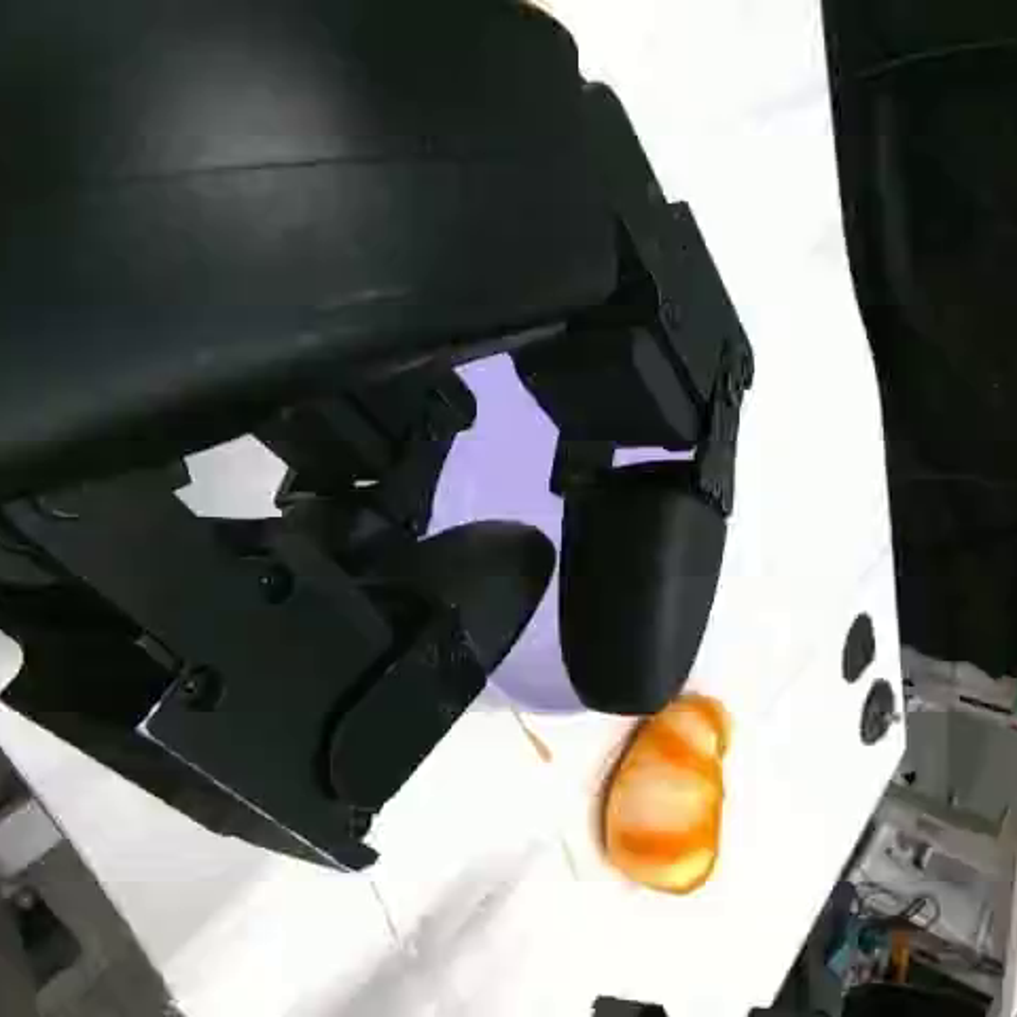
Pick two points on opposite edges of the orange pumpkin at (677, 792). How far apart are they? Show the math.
True size ~ 6.2 cm
Endpoints: (604, 786), (722, 797)
Apparent size = sqrt((722 - 604)**2 + (797 - 786)**2) = 119 px
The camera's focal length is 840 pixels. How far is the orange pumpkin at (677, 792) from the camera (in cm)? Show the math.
Distance from the camera = focal length * true size / apparent size = 840 * 6.2 / 119 = 43.8 cm
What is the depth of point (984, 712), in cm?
104.4
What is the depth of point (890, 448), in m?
1.02
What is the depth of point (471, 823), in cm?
34.6
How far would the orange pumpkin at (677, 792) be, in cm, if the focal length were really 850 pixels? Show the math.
Distance from the camera = focal length * true size / apparent size = 850 * 6.2 / 119 = 44.3 cm
